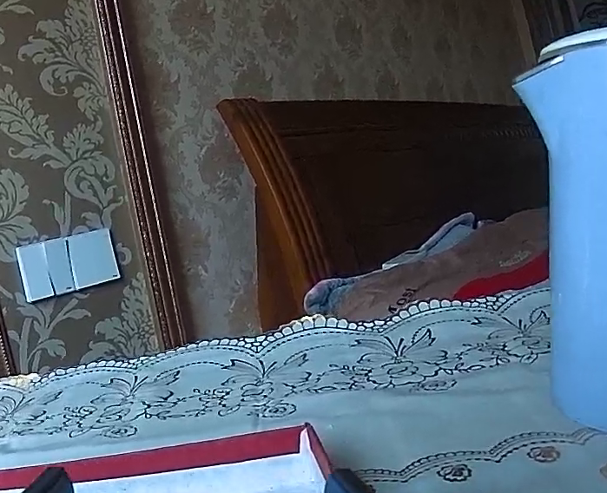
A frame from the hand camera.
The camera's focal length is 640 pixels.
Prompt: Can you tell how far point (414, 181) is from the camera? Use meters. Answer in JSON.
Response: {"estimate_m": 1.643}

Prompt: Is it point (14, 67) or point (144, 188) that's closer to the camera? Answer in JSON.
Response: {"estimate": "point (14, 67)"}

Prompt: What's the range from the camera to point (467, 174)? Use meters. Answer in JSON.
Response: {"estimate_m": 1.875}

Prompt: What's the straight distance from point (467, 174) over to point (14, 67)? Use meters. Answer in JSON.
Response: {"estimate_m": 1.324}

